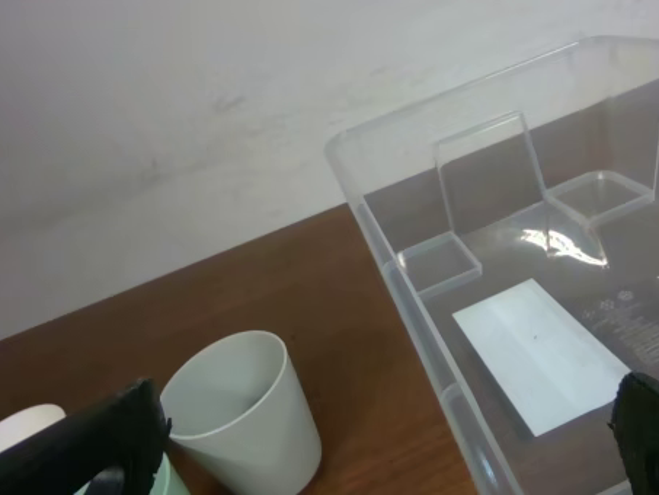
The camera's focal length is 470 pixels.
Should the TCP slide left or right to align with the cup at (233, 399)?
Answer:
Left
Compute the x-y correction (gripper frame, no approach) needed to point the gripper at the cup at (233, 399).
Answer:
Left: 10.5 centimeters, down: 16.1 centimeters
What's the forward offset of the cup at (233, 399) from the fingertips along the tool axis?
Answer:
15.9 centimeters
